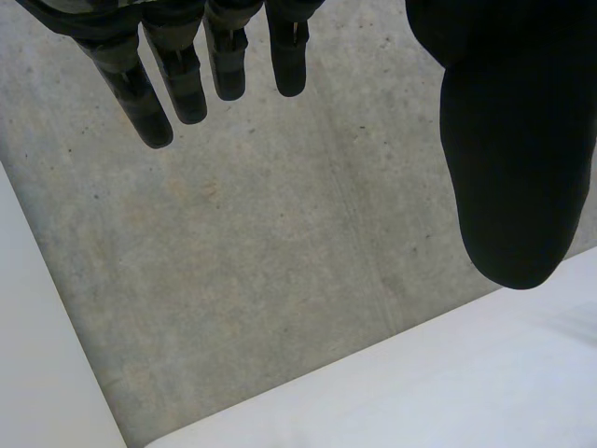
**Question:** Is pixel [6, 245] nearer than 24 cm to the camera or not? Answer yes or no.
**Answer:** No.

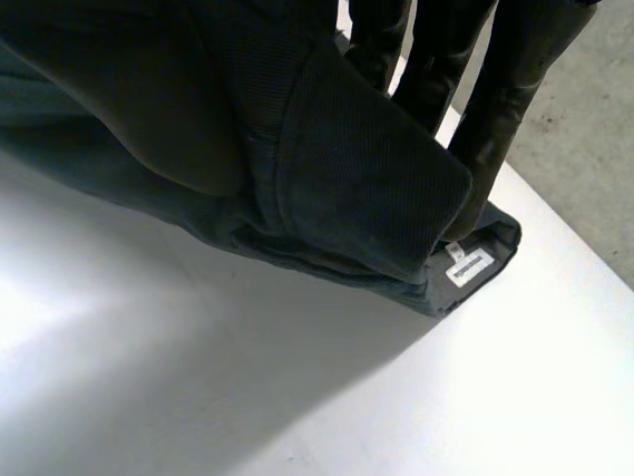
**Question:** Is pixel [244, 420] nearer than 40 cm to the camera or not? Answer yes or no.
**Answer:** Yes.

